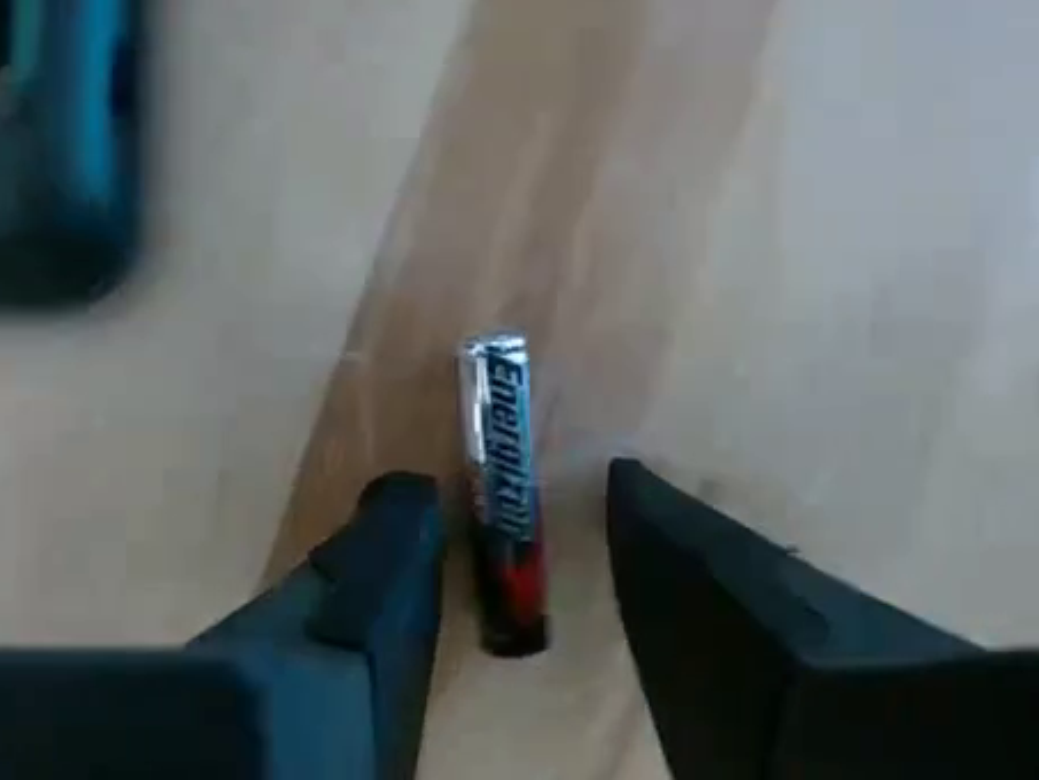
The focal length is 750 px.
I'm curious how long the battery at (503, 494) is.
Roughly 4.1 cm.
